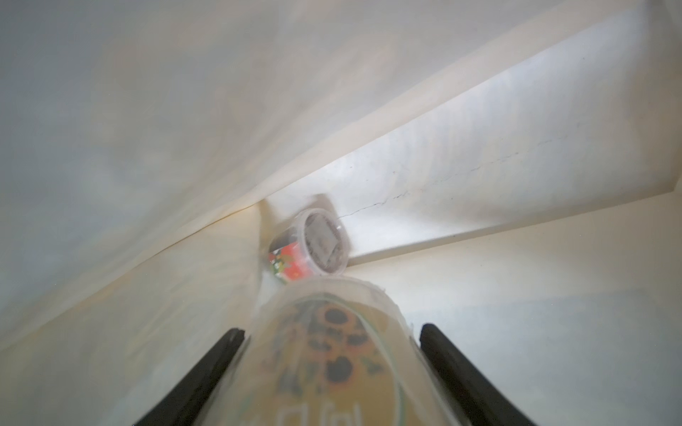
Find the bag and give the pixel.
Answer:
[184, 110]

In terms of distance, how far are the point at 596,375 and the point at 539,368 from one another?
0.029 meters

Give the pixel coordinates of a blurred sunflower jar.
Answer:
(328, 365)

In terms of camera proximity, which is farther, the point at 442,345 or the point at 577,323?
the point at 577,323

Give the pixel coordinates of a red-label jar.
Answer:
(314, 243)

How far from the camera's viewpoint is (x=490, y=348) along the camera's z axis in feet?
0.611

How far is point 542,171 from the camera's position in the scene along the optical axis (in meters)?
0.181

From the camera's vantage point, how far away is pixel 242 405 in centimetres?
6.1

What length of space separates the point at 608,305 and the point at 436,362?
168mm

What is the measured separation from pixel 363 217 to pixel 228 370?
0.598 feet

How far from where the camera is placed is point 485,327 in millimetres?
191

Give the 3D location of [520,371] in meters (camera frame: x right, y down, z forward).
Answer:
(0.136, 0.112, 0.174)

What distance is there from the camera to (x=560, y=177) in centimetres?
17.8

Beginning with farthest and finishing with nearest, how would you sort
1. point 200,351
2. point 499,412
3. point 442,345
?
point 200,351
point 442,345
point 499,412

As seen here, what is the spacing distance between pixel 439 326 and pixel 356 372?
17.5cm

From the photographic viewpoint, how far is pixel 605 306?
0.527ft

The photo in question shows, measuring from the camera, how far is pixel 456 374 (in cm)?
7.0

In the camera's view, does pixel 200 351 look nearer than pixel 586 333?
No

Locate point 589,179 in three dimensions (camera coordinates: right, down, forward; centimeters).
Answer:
(18.4, -1.9, 17.2)

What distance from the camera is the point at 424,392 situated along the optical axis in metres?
0.071
